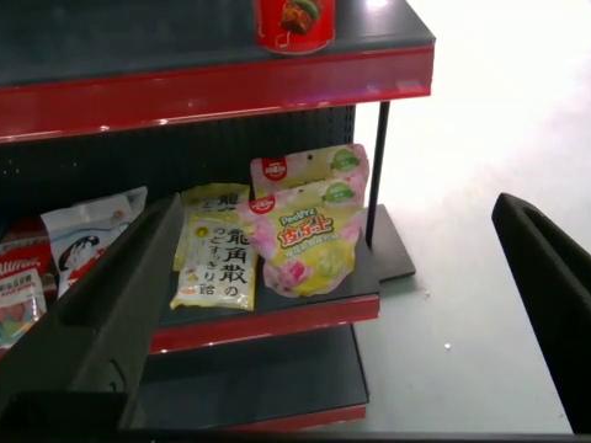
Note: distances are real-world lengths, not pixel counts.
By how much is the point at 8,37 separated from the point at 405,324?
1141 millimetres

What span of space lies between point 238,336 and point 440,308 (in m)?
0.809

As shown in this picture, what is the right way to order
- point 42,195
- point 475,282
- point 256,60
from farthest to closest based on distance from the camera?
1. point 475,282
2. point 42,195
3. point 256,60

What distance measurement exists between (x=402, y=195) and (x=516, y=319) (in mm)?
572

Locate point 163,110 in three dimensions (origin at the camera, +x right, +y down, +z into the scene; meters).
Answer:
(-0.102, -0.087, 0.322)

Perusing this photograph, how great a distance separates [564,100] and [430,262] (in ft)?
3.787

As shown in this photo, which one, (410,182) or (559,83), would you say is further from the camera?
(559,83)

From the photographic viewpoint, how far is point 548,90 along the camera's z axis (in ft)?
6.111

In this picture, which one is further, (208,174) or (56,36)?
(208,174)

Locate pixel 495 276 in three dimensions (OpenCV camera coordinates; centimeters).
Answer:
(66.1, 18.1, 131.4)

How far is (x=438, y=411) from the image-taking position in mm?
1076

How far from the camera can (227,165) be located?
0.803 m

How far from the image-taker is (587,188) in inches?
60.45

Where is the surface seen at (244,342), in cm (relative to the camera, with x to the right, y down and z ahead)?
(-12.5, 30.6, 102.5)

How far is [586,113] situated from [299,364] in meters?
1.724

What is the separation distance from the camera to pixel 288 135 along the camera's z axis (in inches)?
30.47

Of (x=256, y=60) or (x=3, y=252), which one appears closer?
(x=256, y=60)

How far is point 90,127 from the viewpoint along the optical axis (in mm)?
320

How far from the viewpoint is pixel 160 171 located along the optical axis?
791 mm

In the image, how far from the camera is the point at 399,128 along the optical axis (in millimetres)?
1740

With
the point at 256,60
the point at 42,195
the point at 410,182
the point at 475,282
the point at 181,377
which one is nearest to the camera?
the point at 256,60

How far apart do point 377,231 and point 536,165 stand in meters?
0.766

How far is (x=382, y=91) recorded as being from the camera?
0.336 metres
